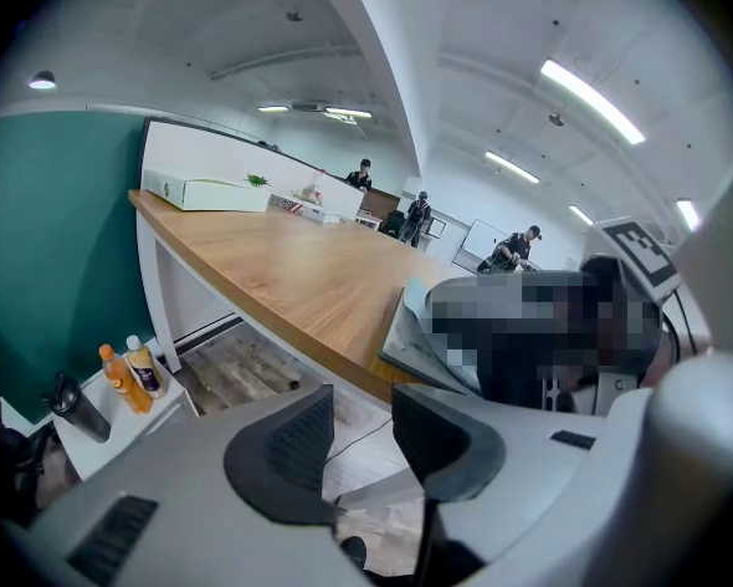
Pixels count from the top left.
Q1. Which is closer: the point at (380, 152), the point at (281, 243)?
Options: the point at (380, 152) | the point at (281, 243)
A1. the point at (281, 243)

Q2. Tell me how far into the scene the point at (405, 418) sits, measured from the camera.
Options: 3.1 centimetres | 1.7 centimetres | 5.4 centimetres | 9.4 centimetres
A2. 9.4 centimetres

Q3. is the point at (235, 168) closer than 20 centimetres to the camera
Options: Yes | No
A3. No

Q4. Tell me which of the point at (350, 195) and the point at (404, 213) sits nearer to the lens.
Options: the point at (350, 195) | the point at (404, 213)
A4. the point at (350, 195)

